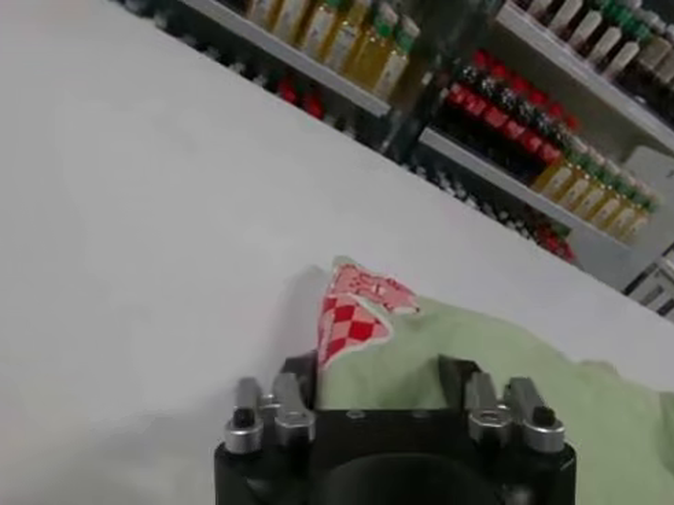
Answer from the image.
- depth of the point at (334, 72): 120.9 cm
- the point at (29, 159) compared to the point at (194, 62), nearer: The point at (29, 159)
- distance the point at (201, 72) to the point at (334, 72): 80.2 cm
